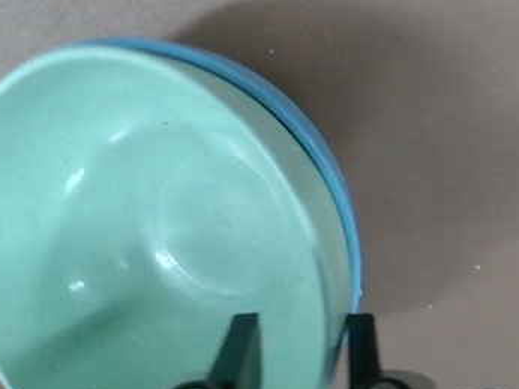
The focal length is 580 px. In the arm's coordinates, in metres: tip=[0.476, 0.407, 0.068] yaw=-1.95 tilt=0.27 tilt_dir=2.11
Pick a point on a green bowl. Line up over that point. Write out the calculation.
Green bowl: at (134, 206)
Going straight down, the gripper lands at: (338, 233)
Offset right in the picture ≈ -0.073 m
Offset up in the picture ≈ 0.016 m
Picture right, in the arm's axes = (cos(yaw), sin(yaw)) = (cos(-1.95), sin(-1.95)) = (-0.370, -0.929)
Picture up, in the arm's axes = (-sin(yaw), cos(yaw)) = (0.929, -0.370)
Move = offset right * picture right + offset up * picture up = -0.073 * (-0.370, -0.929) + 0.016 * (0.929, -0.370) = (0.042, 0.062) m
Goal = tip + move = (0.476, 0.407) + (0.042, 0.062) = (0.518, 0.469) m
Length of the move = sqrt(0.042^2 + 0.062^2) = 0.075 m
Lined up to begin with (within 0.02 m)? 0.075 >= 0.02, so no
